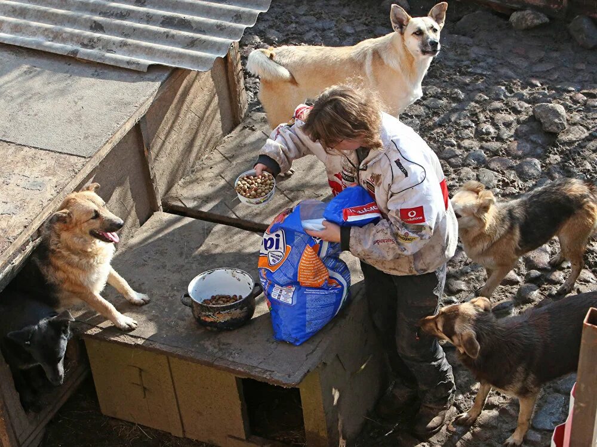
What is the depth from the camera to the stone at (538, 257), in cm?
607.4
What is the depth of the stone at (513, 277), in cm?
594.5
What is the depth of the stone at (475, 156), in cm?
710.5
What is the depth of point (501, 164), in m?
7.016
